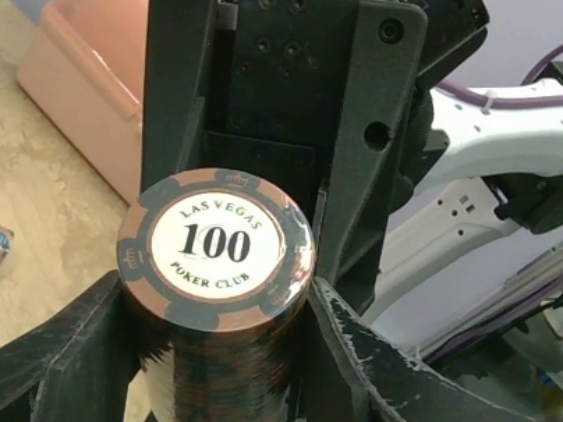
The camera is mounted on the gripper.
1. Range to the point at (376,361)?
9.2 centimetres
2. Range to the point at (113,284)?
12.6 centimetres
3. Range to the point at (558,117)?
44.6 centimetres
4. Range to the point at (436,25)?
26.6 centimetres
